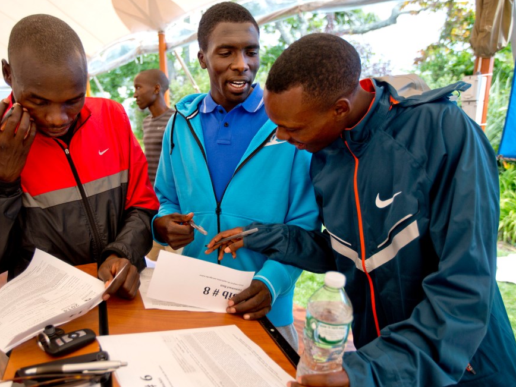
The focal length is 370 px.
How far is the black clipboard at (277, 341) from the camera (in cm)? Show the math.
Opposite edges: (262, 318), (298, 364)
True size across the line of sight: about 14.4 cm
Apparent size = sqrt((298 - 262)^2 + (364 - 318)^2) = 58 px
Depth = focal length * true size / apparent size = 370 * 14.4 / 58 = 91.9 cm
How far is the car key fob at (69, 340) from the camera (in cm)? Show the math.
Opposite edges: (37, 336), (94, 341)
True size across the line of sight: about 13.4 cm
Apparent size = sqrt((94 - 37)^2 + (341 - 336)^2) = 57 px
Depth = focal length * true size / apparent size = 370 * 13.4 / 57 = 87.0 cm
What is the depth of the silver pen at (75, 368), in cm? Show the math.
Opposite edges: (22, 370), (127, 365)
True size across the line of sight: about 20.3 cm
Apparent size = sqrt((127 - 22)^2 + (370 - 365)^2) = 105 px
Depth = focal length * true size / apparent size = 370 * 20.3 / 105 = 71.5 cm
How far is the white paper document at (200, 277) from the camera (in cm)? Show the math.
Opposite edges: (155, 263), (249, 286)
True size across the line of sight: about 28.8 cm
Apparent size = sqrt((249 - 155)^2 + (286 - 263)^2) = 97 px
Depth = focal length * true size / apparent size = 370 * 28.8 / 97 = 109.9 cm
